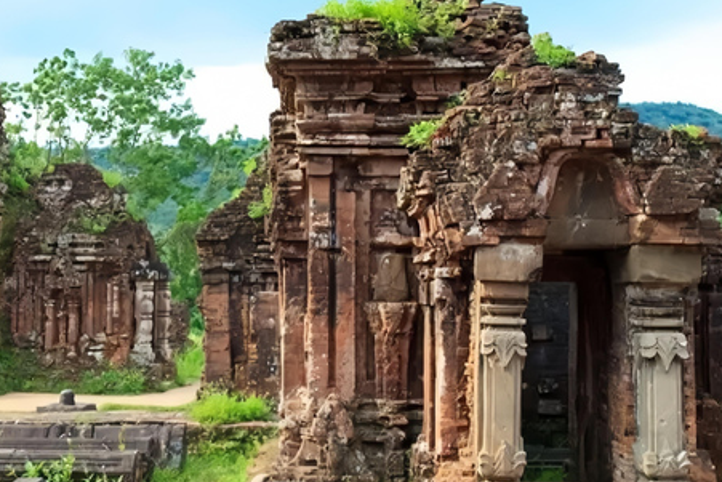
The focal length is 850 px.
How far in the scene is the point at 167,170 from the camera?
3150 cm

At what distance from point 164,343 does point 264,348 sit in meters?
5.59

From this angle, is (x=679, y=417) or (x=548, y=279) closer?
(x=679, y=417)

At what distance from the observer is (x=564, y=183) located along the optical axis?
6.71 metres

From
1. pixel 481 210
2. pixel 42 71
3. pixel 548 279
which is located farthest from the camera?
pixel 42 71

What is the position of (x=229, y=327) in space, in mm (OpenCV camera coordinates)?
(-2571, 1693, 16484)

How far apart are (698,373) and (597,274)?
1723 millimetres

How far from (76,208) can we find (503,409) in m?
16.8

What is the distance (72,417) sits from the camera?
1365 cm

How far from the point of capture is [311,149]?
8.91 meters

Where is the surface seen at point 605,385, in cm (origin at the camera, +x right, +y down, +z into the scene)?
(205, 122, 740)

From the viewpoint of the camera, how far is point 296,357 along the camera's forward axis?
30.9 ft

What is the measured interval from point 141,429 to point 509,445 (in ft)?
23.1

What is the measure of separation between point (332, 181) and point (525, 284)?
3171 mm

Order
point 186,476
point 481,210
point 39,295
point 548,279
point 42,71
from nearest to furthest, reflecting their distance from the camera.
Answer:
point 481,210 < point 548,279 < point 186,476 < point 39,295 < point 42,71

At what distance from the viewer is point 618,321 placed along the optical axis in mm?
6866

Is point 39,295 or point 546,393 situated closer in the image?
point 546,393

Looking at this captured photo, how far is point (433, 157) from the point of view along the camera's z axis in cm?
694

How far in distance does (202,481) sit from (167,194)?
71.9 feet

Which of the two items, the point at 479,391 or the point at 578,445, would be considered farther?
the point at 578,445

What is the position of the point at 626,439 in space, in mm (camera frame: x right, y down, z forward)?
(1993, 1503, 6636)

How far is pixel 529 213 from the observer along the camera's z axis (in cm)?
627

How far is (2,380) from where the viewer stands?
19.3m
